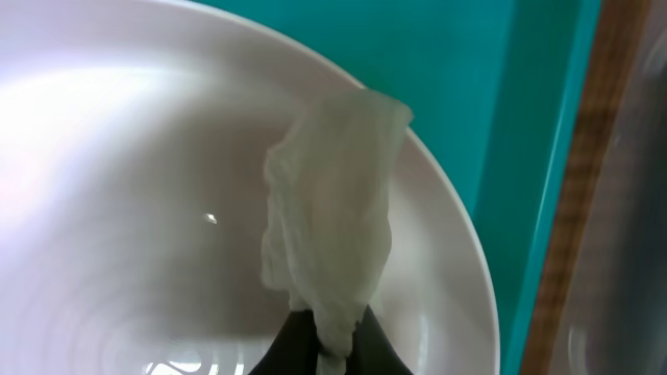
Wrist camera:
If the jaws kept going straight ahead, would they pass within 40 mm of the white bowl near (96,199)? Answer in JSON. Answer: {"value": false}
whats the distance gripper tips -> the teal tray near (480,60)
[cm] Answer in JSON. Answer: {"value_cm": 8.3}
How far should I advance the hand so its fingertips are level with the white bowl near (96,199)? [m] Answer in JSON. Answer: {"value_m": 0.005}
